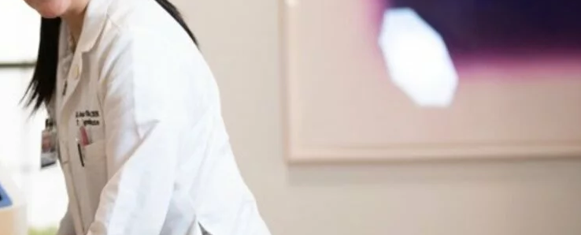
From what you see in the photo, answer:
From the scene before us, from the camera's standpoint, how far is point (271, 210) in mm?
3722

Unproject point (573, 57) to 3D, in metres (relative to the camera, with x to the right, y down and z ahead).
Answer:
(0.76, -0.16, 3.80)

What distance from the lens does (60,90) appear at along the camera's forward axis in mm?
1873

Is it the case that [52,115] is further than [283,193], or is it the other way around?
[283,193]

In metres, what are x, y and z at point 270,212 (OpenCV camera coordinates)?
(-0.05, 0.25, 3.72)

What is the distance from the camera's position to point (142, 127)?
1.66 metres

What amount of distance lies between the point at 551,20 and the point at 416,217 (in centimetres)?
64

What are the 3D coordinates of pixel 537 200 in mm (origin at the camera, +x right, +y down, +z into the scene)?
(658, 223, 3770)

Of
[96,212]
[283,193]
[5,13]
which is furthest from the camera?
[5,13]

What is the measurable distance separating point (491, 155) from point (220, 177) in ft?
6.70

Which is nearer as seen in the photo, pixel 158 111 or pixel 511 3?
pixel 158 111

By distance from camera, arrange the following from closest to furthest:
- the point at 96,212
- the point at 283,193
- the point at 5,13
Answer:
the point at 96,212 < the point at 283,193 < the point at 5,13

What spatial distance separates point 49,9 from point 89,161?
201 millimetres

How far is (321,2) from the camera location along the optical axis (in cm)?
374

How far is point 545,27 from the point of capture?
12.5ft

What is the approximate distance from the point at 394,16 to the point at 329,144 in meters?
0.39

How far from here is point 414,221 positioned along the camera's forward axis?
3752 millimetres

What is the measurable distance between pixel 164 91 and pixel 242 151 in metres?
2.04

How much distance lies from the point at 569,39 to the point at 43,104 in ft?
6.97

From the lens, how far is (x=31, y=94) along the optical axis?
198cm

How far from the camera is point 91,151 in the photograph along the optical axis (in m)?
1.76

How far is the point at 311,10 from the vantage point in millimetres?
3737
